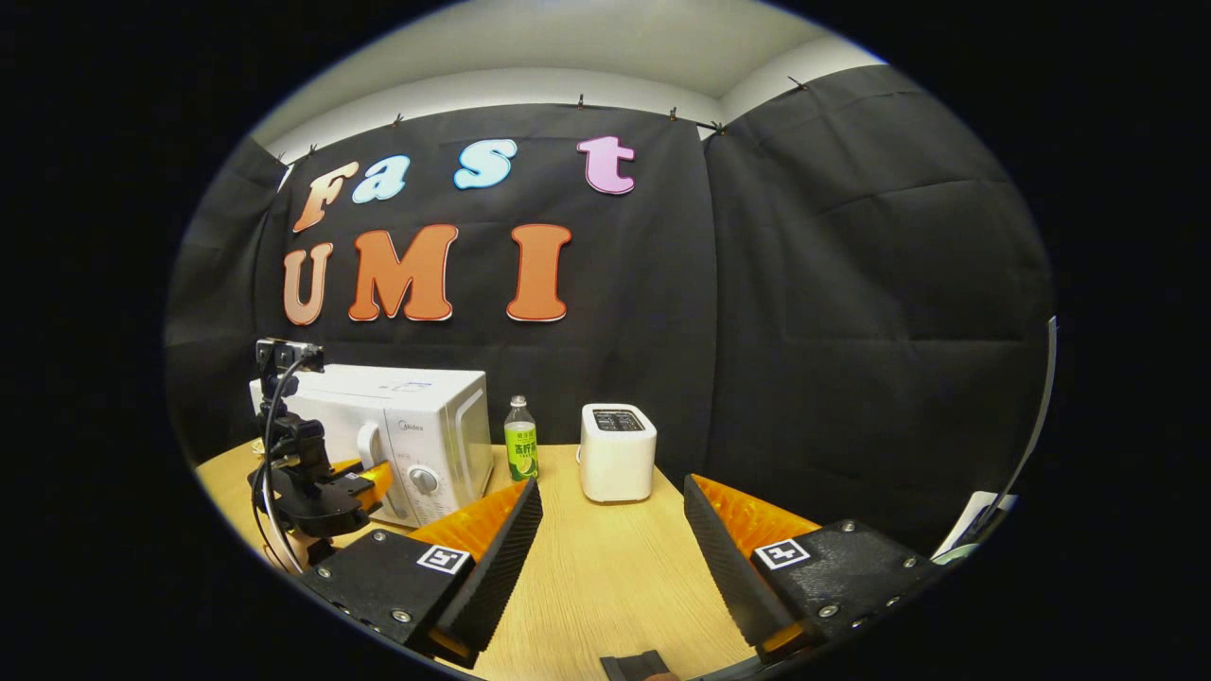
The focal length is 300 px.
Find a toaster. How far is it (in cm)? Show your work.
Pixel: (616, 452)
Endpoints: (578, 450), (654, 457)
Size in the image = sqrt((654 - 578)^2 + (457 - 450)^2) = 76 px
Real size ≈ 12.9 cm
Distance = focal length * real size / size in the image = 300 * 12.9 / 76 = 50.9 cm
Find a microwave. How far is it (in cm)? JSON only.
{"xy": [415, 426], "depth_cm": 30.4}
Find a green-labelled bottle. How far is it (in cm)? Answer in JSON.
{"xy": [517, 449], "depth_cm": 52.8}
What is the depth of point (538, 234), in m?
0.796
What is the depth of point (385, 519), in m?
0.304
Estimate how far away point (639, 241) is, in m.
0.861
